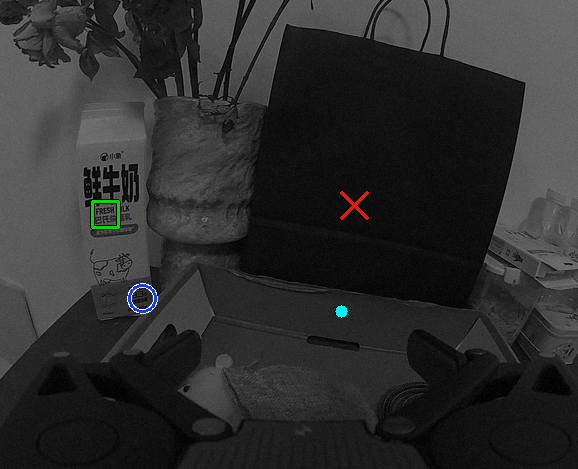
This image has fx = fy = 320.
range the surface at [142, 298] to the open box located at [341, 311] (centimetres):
22
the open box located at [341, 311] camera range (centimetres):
33
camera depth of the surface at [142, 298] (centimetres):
34
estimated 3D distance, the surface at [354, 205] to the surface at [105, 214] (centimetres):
25
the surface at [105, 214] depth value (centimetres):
29
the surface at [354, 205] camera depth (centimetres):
31
